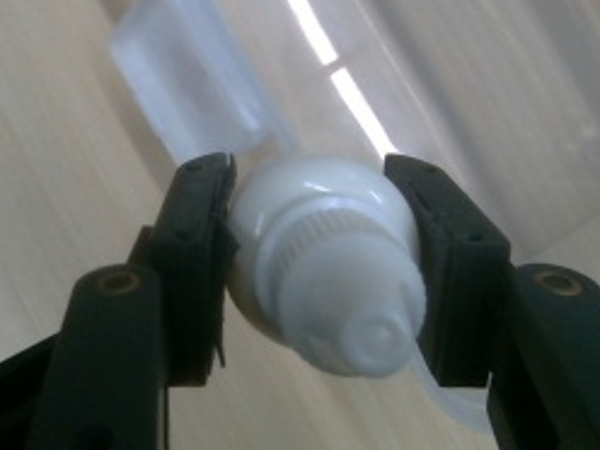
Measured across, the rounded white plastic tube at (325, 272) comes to 2.8 centimetres.
